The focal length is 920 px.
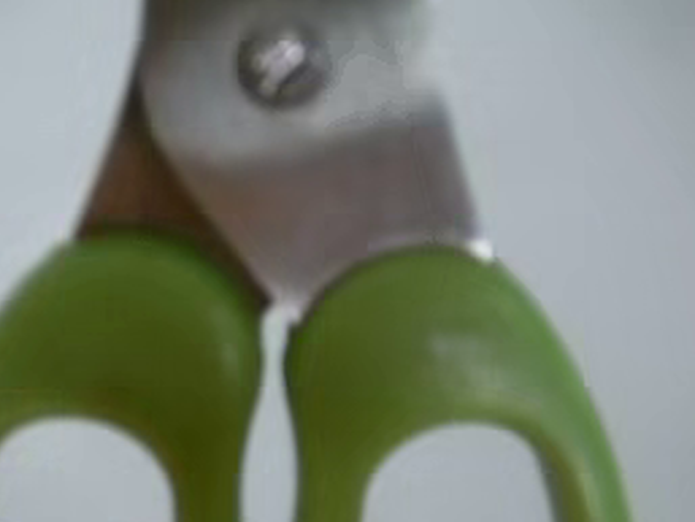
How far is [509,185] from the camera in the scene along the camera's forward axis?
400 millimetres

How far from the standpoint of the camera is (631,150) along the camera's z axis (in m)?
0.38

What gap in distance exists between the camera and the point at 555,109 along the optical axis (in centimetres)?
39.0

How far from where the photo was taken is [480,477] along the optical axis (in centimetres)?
43.0

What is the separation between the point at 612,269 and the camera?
391mm

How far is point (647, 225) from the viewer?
385mm
